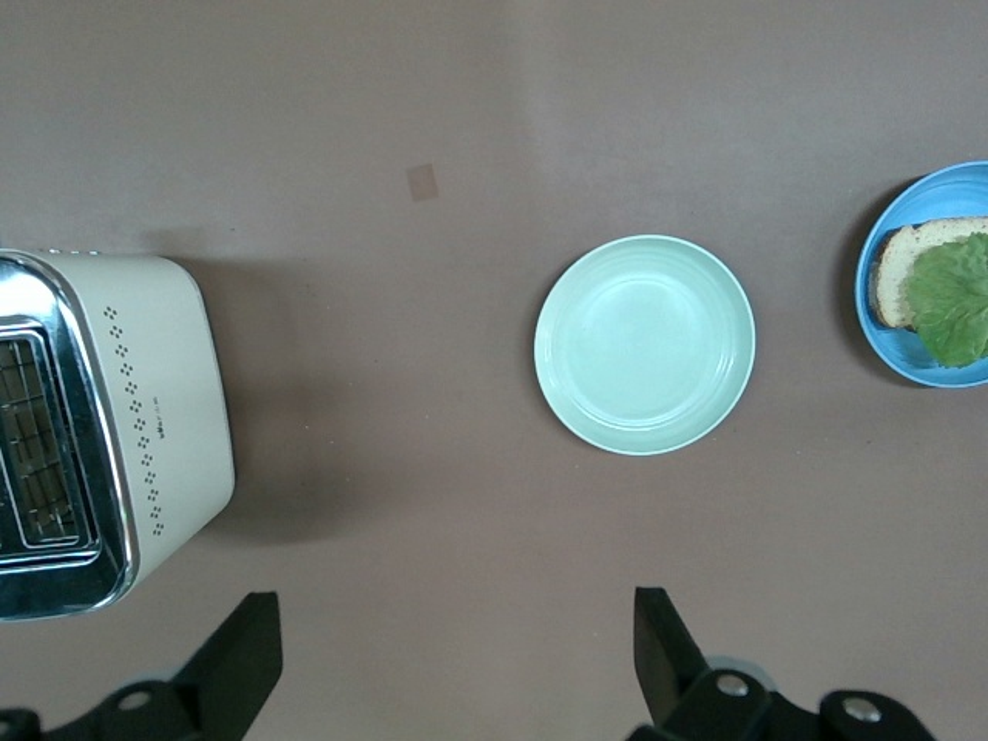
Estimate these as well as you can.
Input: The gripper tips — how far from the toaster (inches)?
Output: 13.3
